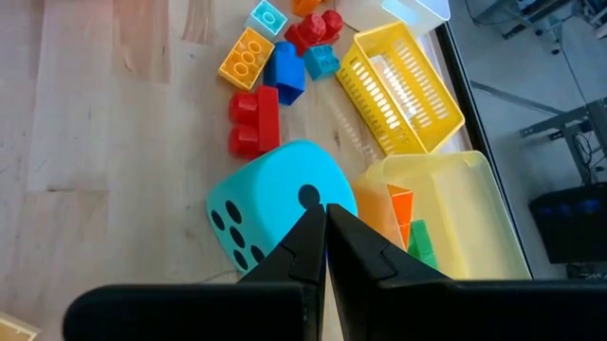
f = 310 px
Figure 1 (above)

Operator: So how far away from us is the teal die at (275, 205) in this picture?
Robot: Approximately 18.8 centimetres
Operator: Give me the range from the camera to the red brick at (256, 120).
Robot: Approximately 26.7 centimetres
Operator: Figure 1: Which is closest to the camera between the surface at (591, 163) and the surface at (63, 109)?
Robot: The surface at (63, 109)
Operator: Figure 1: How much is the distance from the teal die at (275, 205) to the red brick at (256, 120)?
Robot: Approximately 10.4 centimetres
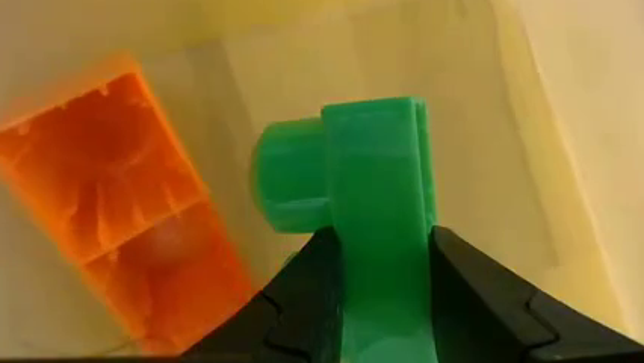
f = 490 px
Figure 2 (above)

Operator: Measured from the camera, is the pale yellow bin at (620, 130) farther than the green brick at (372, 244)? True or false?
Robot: True
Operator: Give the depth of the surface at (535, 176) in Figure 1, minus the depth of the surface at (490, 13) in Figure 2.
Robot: 222.8 centimetres
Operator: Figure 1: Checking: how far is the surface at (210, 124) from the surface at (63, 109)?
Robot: Approximately 10.4 centimetres
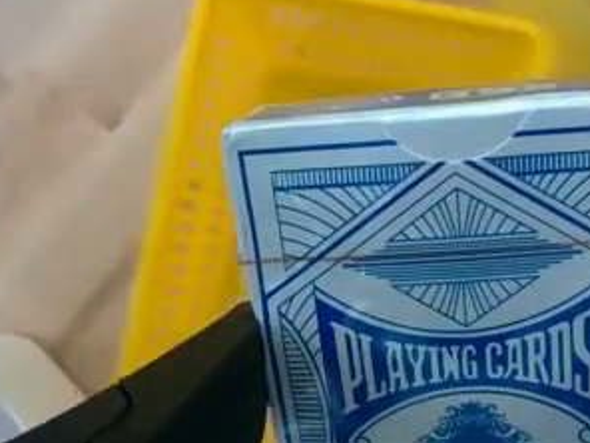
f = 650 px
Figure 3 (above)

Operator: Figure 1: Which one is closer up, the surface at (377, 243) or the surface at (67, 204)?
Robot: The surface at (377, 243)
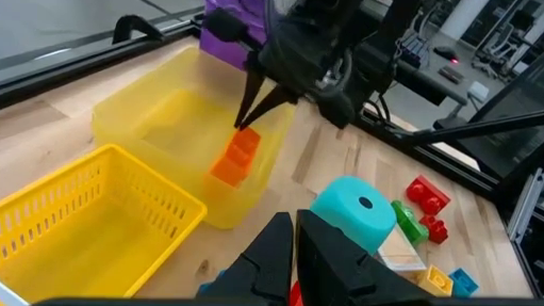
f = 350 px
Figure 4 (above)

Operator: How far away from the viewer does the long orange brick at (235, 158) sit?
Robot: Approximately 38.8 centimetres
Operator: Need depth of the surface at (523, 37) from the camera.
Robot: Approximately 424.6 centimetres
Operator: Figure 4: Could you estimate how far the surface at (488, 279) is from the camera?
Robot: Approximately 50.5 centimetres
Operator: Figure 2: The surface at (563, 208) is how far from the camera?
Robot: Approximately 18.6 centimetres
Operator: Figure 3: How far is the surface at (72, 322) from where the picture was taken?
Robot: Approximately 26.8 centimetres
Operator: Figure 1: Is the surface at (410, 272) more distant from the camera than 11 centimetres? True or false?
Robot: False
